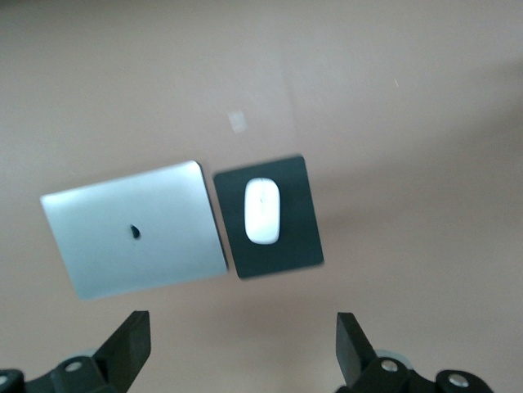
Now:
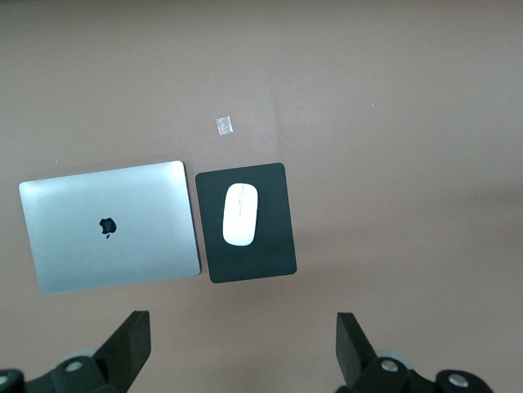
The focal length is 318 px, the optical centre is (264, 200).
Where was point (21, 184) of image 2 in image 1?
[42, 197]
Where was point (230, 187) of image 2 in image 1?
[249, 183]
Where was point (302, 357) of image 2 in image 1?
[335, 344]
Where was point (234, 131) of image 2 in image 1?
[248, 125]
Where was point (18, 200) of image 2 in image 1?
[42, 212]
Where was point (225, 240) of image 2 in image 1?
[249, 238]
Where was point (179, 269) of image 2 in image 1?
[206, 269]
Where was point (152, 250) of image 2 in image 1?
[177, 252]
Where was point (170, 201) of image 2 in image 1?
[189, 203]
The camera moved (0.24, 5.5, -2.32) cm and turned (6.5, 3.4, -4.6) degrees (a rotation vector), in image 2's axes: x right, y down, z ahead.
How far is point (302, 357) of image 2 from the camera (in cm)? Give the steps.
Match in image 1: (335, 344)
Lens distortion: small
Without the rotation = (335, 344) rotated by (-6.5, -3.4, 4.6) degrees = (305, 393)
Shift in y = 393 - 357 = 36 px
Pixels from centre = 393 - 200 = 193 px
Depth = (focal length * move down - pixels from centre * move ahead) / shift = (318 * 5.5 - 193 * (-2.32)) / 36 = (1749 - (-447.76)) / 36 = 2196.76 / 36 = 61.0 cm
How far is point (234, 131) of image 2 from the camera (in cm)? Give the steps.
Match in image 1: (248, 125)
Lens distortion: small
Without the rotation = (248, 125) rotated by (-6.5, -3.4, 4.6) degrees = (234, 160)
Shift in y = 160 - 131 = 29 px
Pixels from centre = 160 - 200 = -40 px
Depth = (focal length * move down - pixels from centre * move ahead) / shift = (318 * 5.5 - (-40) * (-2.32)) / 29 = (1749 - 92.8) / 29 = 1656.2 / 29 = 57.1 cm
